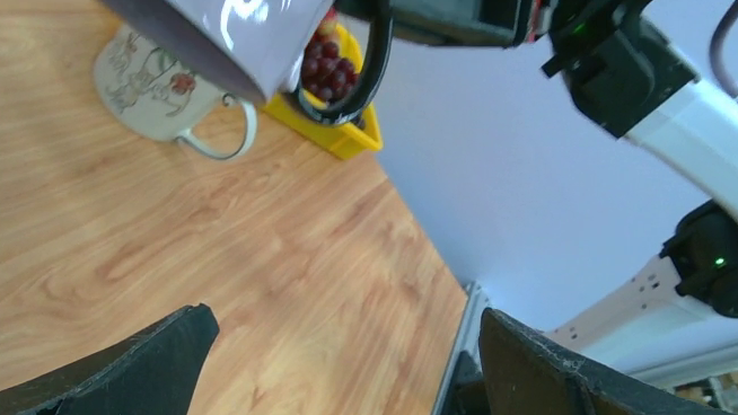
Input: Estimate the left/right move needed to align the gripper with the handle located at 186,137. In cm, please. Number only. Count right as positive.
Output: -15
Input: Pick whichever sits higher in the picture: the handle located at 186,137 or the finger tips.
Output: the handle located at 186,137
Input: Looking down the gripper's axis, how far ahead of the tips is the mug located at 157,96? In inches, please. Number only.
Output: 11
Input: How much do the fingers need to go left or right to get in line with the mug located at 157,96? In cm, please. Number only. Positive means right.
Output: -16
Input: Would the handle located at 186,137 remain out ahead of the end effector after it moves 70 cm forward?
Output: no
